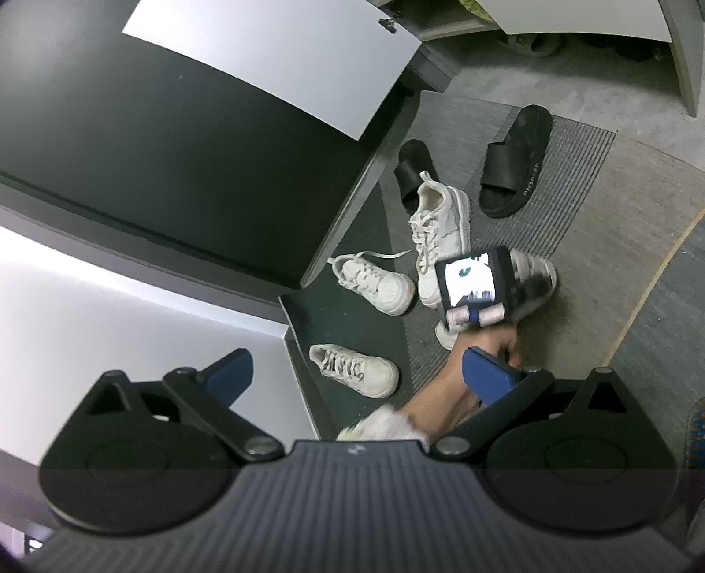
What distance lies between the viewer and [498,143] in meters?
0.597

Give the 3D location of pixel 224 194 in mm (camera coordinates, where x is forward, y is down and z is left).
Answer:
(1038, -277, 455)

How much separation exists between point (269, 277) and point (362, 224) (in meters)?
0.431

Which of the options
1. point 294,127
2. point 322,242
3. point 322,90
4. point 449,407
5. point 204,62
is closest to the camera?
point 449,407

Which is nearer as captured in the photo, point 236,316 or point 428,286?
point 428,286

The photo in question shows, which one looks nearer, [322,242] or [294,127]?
[294,127]

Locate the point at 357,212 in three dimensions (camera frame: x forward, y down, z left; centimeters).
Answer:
(112.3, -21.7, 0.1)

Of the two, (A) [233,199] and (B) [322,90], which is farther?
(A) [233,199]

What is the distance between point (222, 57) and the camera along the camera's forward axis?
25.71 inches

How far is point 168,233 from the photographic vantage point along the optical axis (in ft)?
3.358

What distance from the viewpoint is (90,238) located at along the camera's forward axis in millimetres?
763

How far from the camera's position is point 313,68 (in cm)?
75.3

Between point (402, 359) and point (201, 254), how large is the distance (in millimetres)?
796

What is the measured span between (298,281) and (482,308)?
104.2cm

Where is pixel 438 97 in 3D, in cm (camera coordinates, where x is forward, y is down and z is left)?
(90.9, -56.4, -25.7)

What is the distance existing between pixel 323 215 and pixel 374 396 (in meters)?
0.708

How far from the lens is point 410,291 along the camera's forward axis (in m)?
0.756

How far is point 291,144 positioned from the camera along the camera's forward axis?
1.039 metres

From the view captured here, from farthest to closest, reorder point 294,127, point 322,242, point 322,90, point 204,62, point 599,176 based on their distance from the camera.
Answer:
point 322,242 > point 294,127 > point 322,90 > point 204,62 > point 599,176

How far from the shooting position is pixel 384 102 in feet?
3.492

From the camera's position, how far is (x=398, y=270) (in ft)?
2.823

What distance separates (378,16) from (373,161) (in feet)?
1.735

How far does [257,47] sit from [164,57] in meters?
0.365
